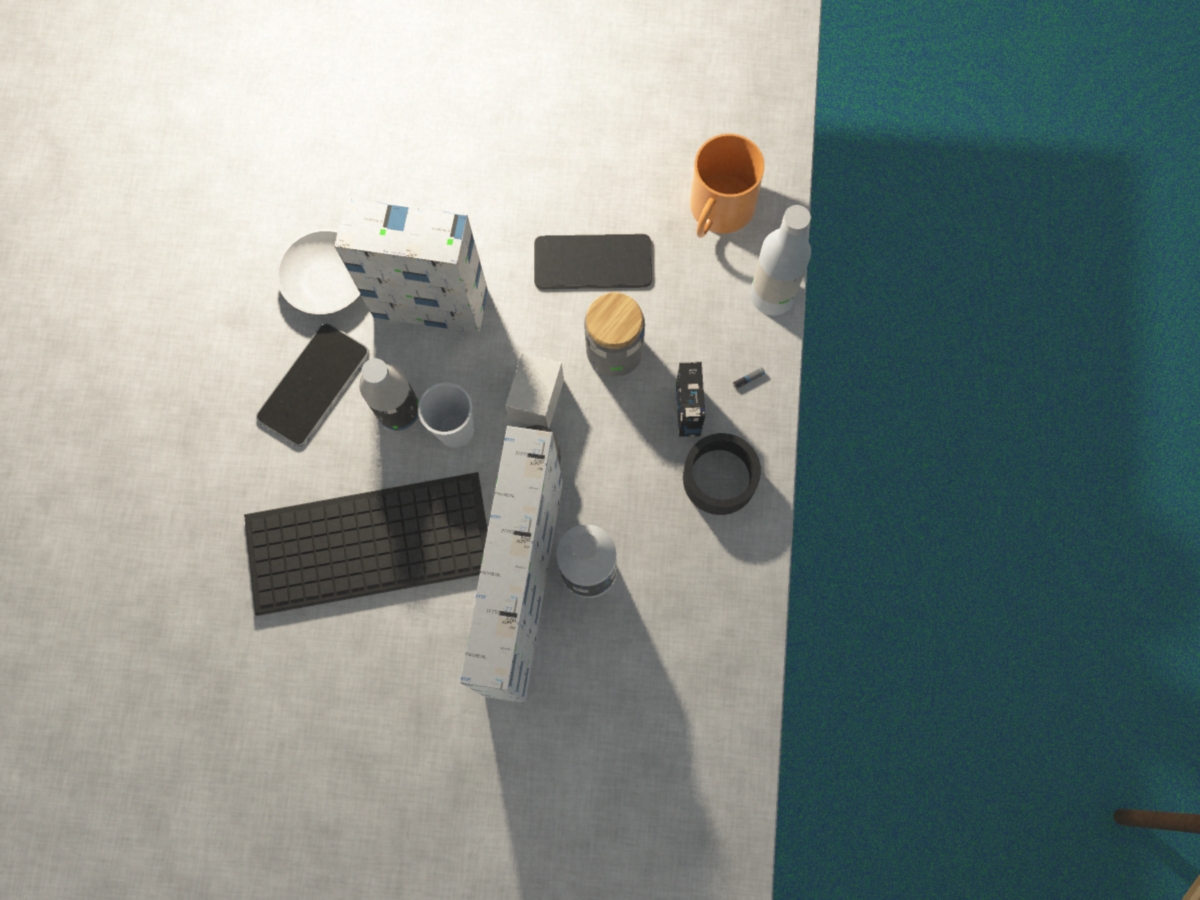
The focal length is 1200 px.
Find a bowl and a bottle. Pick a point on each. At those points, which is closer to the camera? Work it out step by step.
Bowl: pixel (315, 274), depth ≈ 161.4 cm
Bottle: pixel (587, 561), depth ≈ 135.9 cm
Depths: 135.9 < 161.4
Answer: bottle
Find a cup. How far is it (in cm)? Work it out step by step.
Location: (447, 414)
Opposite edges: (427, 390), (472, 435)
Size in the image = √((472 - 427)² + (435 - 390)²) = 64 px
Actual size ≈ 7.9 cm
Distance from the camera = focal length · actual size / size in the image = 1200 · 7.9 / 64 = 148.1 cm
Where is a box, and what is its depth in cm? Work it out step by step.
Location: (534, 390)
Opposite edges: (512, 384), (557, 398)
Size in the image = √((557 - 512)² + (398 - 384)²) = 47 px
Actual size ≈ 5.9 cm
Distance from the camera = focal length · actual size / size in the image = 1200 · 5.9 / 47 = 150.6 cm
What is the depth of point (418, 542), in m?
1.503
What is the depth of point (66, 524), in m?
1.534
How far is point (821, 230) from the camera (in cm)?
232.8
